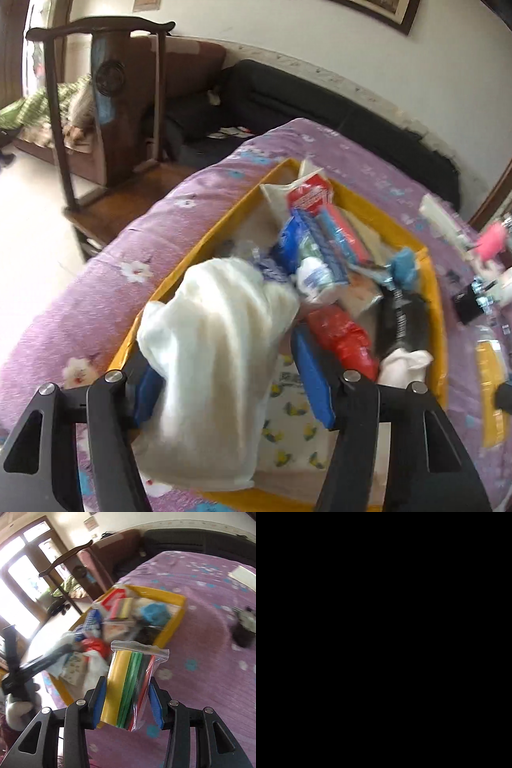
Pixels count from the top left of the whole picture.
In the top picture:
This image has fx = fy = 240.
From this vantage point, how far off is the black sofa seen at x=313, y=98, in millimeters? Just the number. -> 1289
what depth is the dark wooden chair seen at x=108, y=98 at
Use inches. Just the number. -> 17.9
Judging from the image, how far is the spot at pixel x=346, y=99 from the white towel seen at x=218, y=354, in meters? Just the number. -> 1.727
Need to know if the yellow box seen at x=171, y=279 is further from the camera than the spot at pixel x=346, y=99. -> No
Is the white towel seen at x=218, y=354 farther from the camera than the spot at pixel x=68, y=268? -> No
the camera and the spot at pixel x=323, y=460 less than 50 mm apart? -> No
